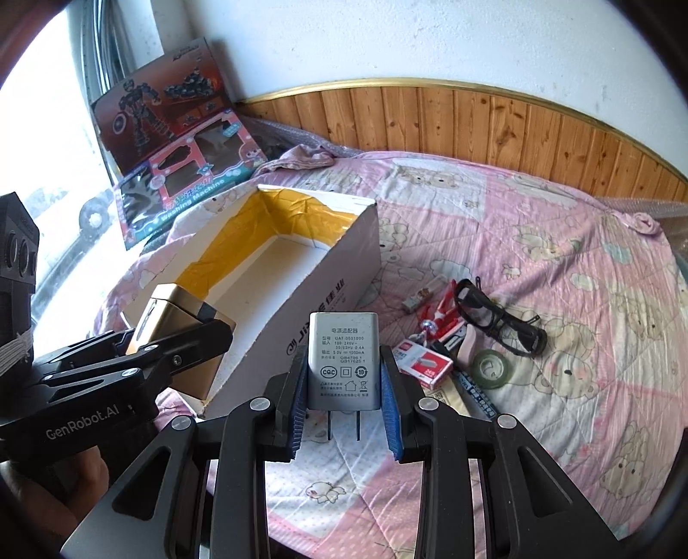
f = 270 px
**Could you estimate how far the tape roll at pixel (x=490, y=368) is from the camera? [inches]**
10.7

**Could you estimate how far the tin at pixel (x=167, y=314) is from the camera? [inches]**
4.4

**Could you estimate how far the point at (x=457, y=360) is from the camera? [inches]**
10.5

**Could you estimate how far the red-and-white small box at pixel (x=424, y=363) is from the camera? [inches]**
10.1

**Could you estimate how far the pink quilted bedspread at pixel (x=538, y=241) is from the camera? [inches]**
15.4

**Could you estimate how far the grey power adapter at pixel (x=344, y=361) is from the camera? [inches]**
4.1

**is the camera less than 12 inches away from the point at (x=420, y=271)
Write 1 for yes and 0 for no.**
0

